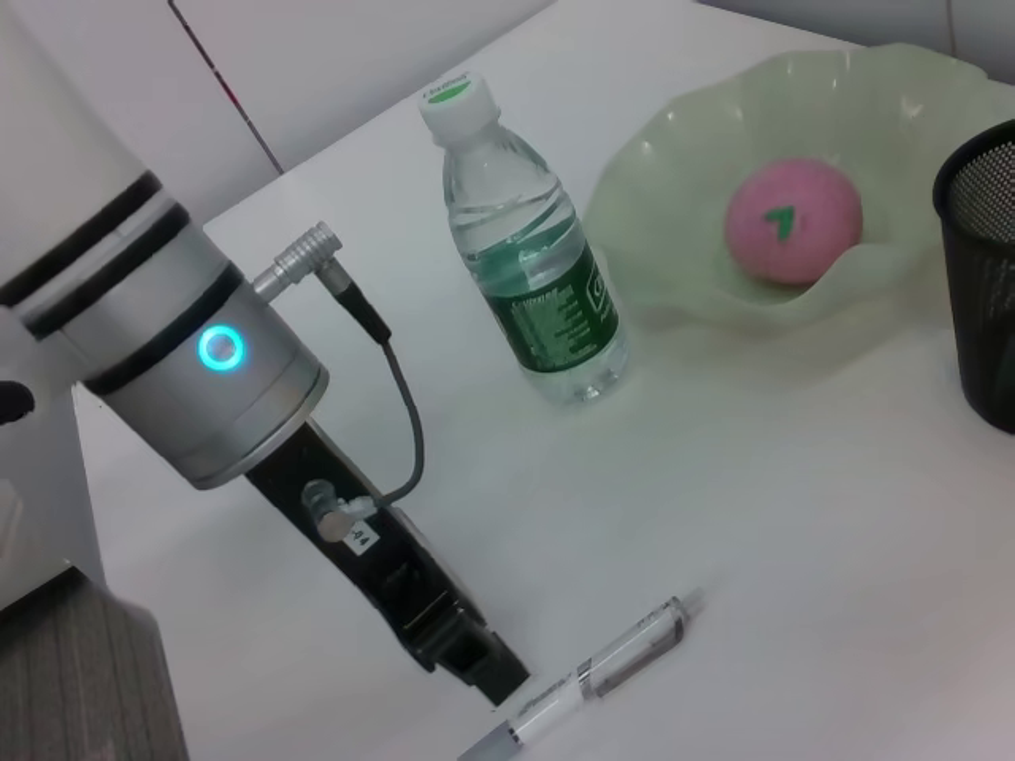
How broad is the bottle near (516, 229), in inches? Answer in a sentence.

My estimate is 2.3 inches.

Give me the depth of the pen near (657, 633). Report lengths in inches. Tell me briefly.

15.6 inches, roughly.

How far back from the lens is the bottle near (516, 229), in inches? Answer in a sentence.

The depth is 17.5 inches.

